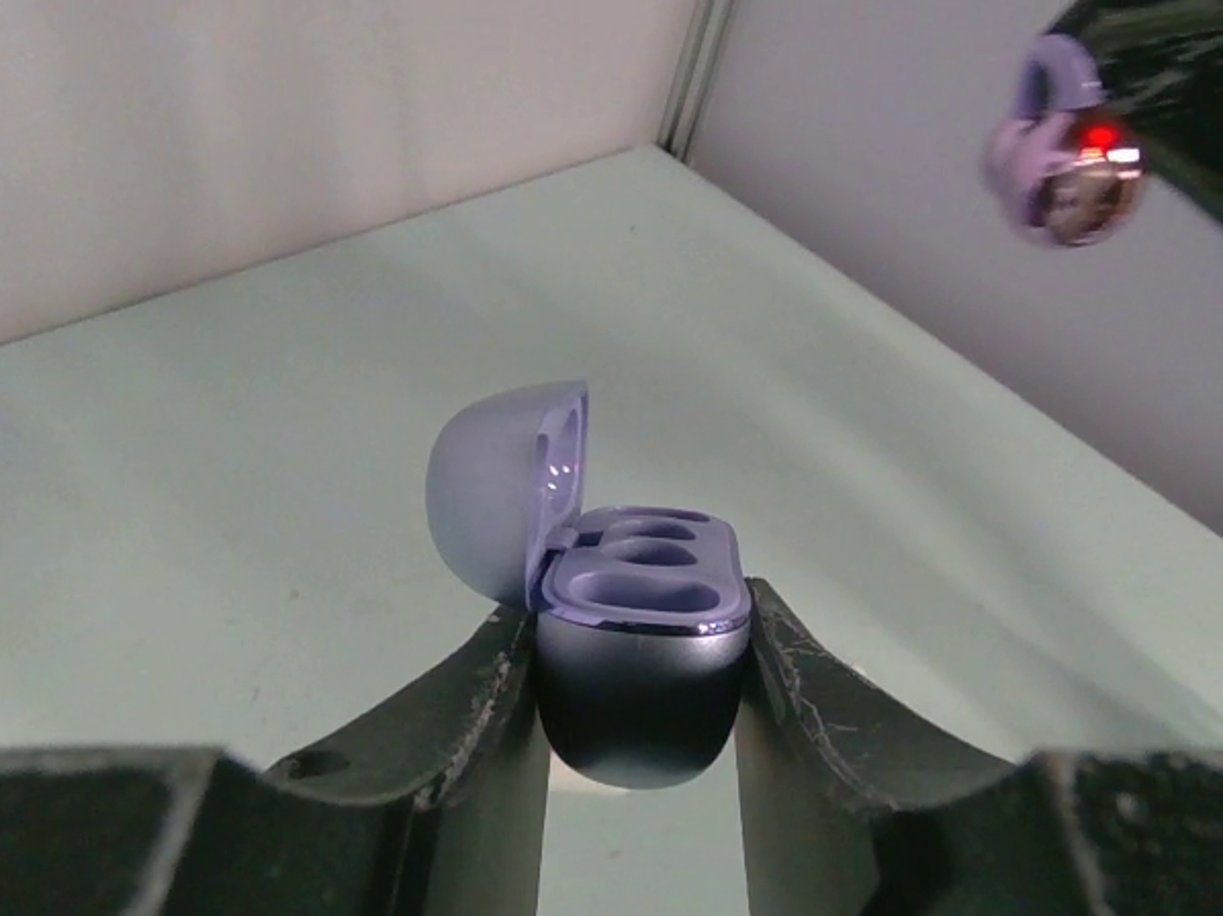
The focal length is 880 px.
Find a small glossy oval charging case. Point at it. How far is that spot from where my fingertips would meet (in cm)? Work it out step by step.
Where the fingertips would meet: at (651, 602), depth ≈ 14.9 cm
Small glossy oval charging case: at (620, 571), depth ≈ 11.3 cm
Forward = object depth − fingertip depth = 11.3 − 14.9 = -3.6 cm
Right of the fingertips ≈ -0.3 cm
Down from the fingertips ≈ -0.9 cm
Total distance = √(forward² + right² + down²) = √((-3.6)² + (-0.3)² + (-0.9)²) = 3.7 cm
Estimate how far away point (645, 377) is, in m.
0.655
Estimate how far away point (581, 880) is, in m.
0.406
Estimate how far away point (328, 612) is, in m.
0.460
